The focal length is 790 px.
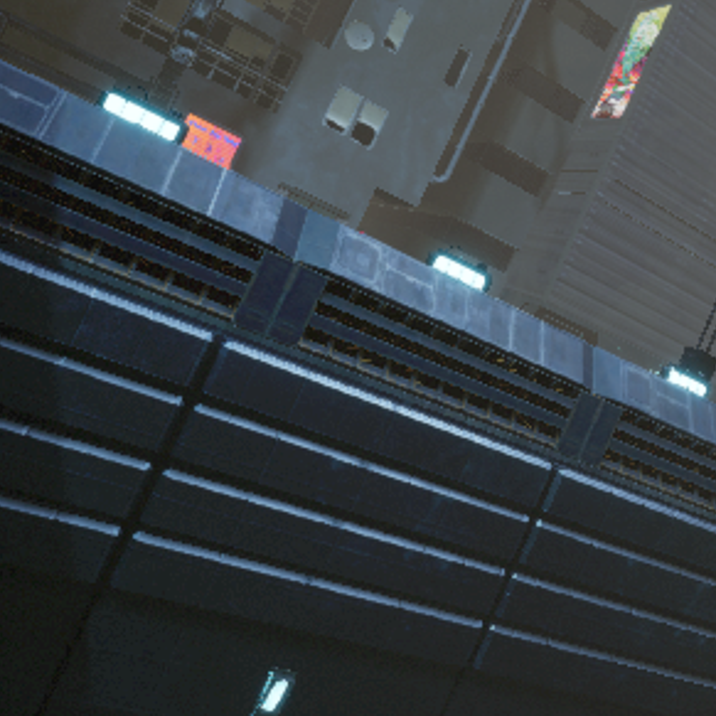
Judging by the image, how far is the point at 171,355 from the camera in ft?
36.2

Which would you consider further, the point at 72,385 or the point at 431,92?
the point at 431,92

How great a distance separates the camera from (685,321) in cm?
2684

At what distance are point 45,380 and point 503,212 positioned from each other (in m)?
19.5

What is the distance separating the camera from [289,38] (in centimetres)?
2241

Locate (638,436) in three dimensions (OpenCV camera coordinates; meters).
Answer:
(5.20, 1.41, 14.15)

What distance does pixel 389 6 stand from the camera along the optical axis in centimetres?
2292

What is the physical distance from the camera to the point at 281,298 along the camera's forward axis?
38.4 feet

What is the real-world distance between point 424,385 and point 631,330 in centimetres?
1586

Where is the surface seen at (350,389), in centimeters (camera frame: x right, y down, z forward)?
(-3, 40, 1193)

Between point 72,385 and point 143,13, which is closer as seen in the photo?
point 72,385

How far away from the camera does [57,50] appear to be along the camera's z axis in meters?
21.0

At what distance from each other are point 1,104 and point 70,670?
24.7 feet

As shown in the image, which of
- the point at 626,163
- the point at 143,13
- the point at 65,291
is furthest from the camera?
the point at 626,163

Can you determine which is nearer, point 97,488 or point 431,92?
point 97,488

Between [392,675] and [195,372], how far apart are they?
606 cm

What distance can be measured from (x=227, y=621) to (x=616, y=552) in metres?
6.63

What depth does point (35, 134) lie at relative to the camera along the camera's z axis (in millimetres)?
10460

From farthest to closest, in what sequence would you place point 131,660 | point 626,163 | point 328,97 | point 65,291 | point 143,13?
point 626,163 > point 328,97 > point 143,13 > point 131,660 > point 65,291

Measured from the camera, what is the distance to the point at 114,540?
11.4 meters

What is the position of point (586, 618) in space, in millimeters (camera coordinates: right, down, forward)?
(4121, 4531, 14134)

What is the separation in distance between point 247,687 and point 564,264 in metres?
16.8

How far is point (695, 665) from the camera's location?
1518 cm
